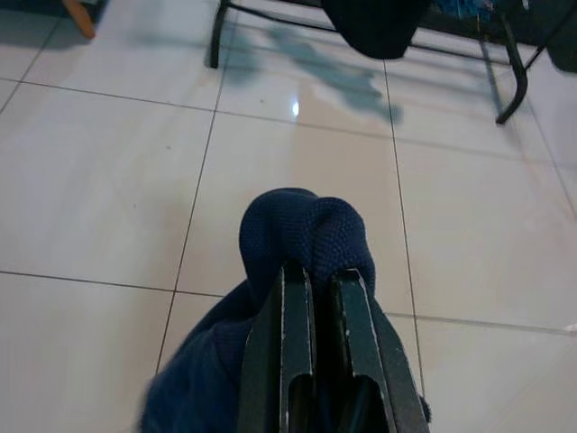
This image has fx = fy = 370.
Checking: how far is the spot at pixel (154, 239) from my camera right now?
33.9 inches.
Please tell me the depth of the spot at pixel (76, 281) as seen from the camera.
31.4 inches.
how far apart the spot at pixel (154, 239) and the spot at pixel (141, 224)
2.0 inches.
What is the distance between the camera and the spot at pixel (557, 332)?
36.1 inches.
Can you tell me whether the spot at pixel (291, 389) or the spot at pixel (68, 117) is closer to the camera?
The spot at pixel (291, 389).
How long would a straight line from the spot at pixel (291, 389) to the spot at pixel (76, 281) be?
34.9 inches.
